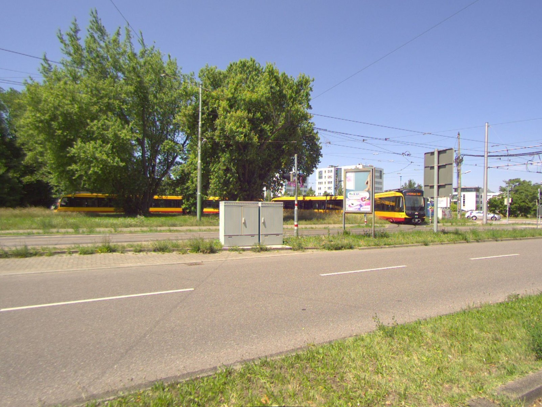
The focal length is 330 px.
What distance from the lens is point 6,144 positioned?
63913mm

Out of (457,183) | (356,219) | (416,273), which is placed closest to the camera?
(416,273)

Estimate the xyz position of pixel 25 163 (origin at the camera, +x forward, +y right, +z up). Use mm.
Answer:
(65242, -47124, 7264)

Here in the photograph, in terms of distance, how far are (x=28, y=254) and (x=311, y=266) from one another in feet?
27.2

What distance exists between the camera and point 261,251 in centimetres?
1153

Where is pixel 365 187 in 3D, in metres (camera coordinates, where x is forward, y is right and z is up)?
(14.88, 4.25, 0.71)

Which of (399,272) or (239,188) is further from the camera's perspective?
(239,188)

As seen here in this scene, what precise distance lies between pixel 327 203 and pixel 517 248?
1611 inches

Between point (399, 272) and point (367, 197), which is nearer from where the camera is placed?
point (399, 272)

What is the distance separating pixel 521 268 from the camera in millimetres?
8288

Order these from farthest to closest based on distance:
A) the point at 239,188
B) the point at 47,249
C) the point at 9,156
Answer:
the point at 9,156
the point at 239,188
the point at 47,249

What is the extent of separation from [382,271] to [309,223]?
17980 millimetres

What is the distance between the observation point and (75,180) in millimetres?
36001

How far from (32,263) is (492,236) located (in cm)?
2010

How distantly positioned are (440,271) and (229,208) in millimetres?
7252

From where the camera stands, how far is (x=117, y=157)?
100.0 feet

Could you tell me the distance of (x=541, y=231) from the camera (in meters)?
20.5

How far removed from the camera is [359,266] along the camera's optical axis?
8.55 meters

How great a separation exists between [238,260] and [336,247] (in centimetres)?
444

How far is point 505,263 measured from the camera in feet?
29.9

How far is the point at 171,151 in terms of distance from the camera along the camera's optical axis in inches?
1762

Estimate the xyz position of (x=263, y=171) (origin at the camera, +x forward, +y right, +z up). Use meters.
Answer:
(32.95, -0.76, 3.08)

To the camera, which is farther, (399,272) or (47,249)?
(47,249)
